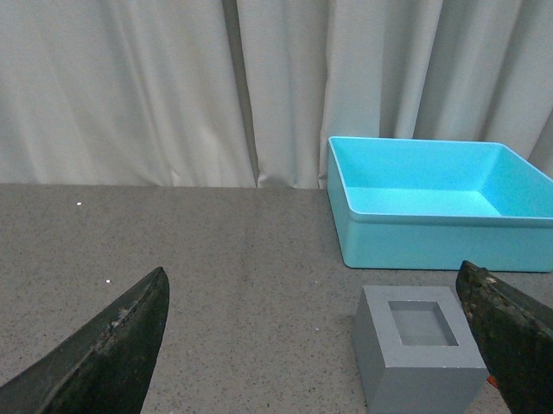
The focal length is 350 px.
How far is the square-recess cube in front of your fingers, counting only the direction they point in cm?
roughly 10.1 cm
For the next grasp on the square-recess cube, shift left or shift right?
right
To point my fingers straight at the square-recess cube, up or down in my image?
down
